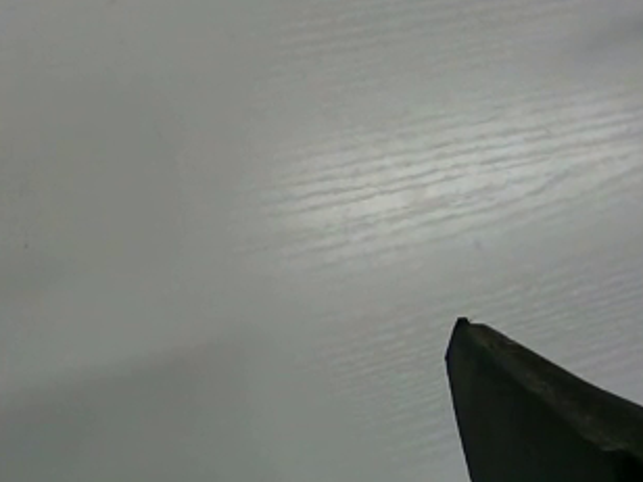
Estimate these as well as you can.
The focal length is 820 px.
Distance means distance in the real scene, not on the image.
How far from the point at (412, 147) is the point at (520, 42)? 0.06 m
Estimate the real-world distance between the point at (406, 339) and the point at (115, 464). 0.11 m
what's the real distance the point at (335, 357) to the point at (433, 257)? 0.05 m
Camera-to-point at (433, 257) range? 0.30 m
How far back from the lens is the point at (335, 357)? 0.29 m
